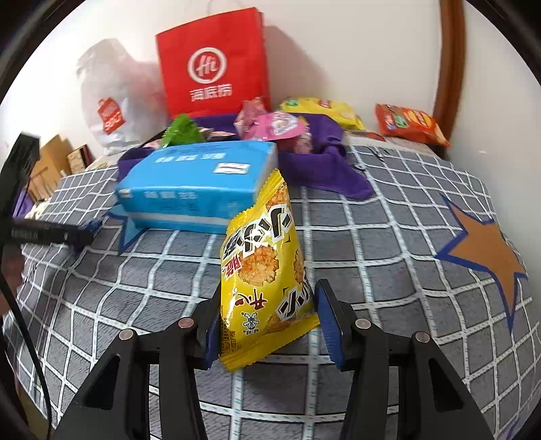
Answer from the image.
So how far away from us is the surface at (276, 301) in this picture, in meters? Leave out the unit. 0.087
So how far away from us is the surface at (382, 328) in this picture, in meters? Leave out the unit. 0.113
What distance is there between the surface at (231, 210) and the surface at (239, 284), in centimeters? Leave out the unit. 8.2
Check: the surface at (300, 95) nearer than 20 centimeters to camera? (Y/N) N
